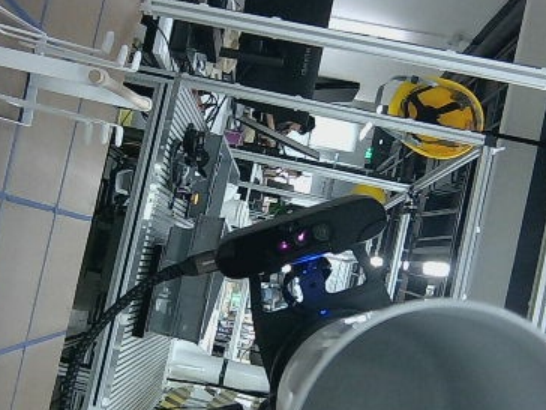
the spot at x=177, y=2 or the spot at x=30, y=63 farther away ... spot at x=177, y=2
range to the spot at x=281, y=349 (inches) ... 13
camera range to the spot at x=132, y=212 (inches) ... 77
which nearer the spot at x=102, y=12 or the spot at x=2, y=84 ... spot at x=2, y=84
